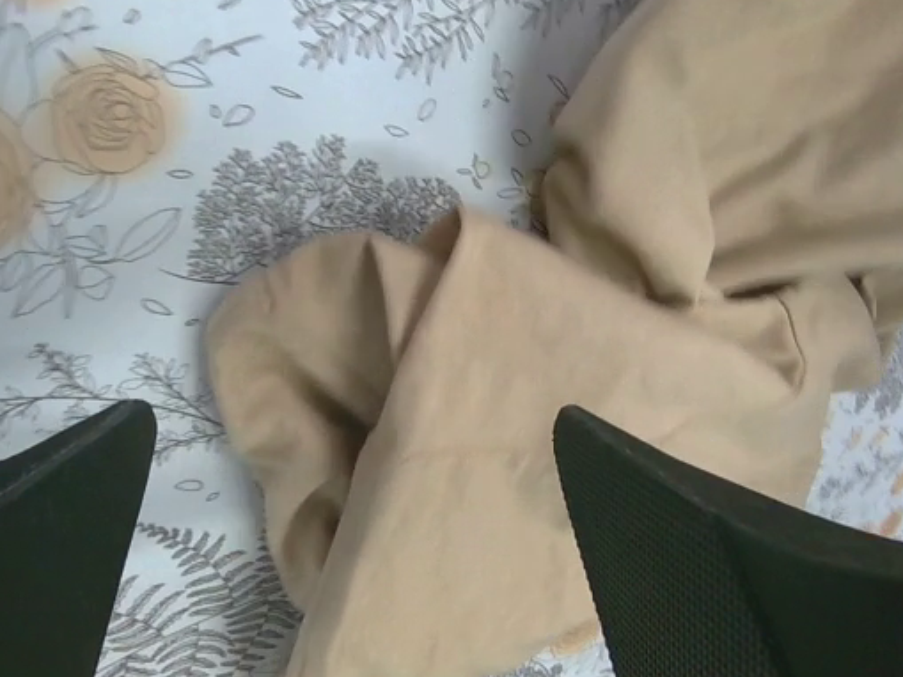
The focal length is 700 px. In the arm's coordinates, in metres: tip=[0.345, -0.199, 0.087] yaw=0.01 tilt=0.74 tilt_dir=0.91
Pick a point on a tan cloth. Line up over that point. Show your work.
Tan cloth: pixel (733, 264)
Where the gripper would land: (251, 341)
Offset right in the image ~ 0.197 m
Offset up in the image ~ 0.004 m
Image right, in the arm's axes = (cos(yaw), sin(yaw)) = (cos(0.01), sin(0.01)) = (1.000, 0.010)
Image up, in the arm's axes = (-sin(yaw), cos(yaw)) = (-0.010, 1.000)
Move = offset right * image right + offset up * image up = 0.197 * (1.000, 0.010) + 0.004 * (-0.010, 1.000) = (0.197, 0.006) m
Goal = tip + move = (0.345, -0.199) + (0.197, 0.006) = (0.542, -0.193) m
Length of the move = sqrt(0.197**2 + 0.006**2) = 0.197 m
Lined up before moving (within 0.02 m)? 0.197 >= 0.02, so no
